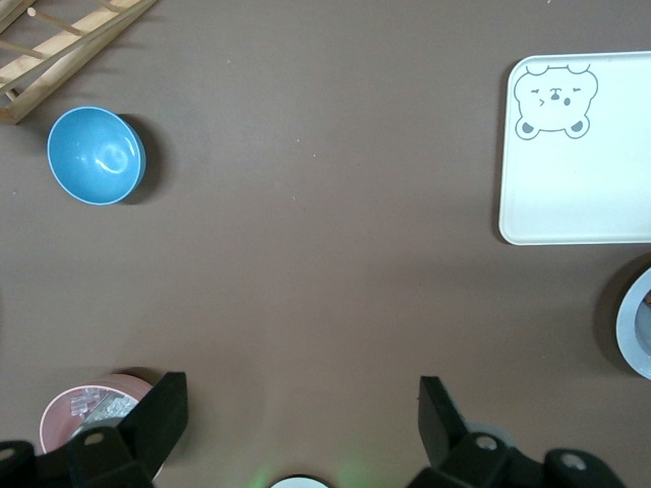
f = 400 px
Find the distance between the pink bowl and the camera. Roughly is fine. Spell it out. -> sixty-five centimetres
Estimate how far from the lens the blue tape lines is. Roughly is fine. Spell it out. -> not in this picture
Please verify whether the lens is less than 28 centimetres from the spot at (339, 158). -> no
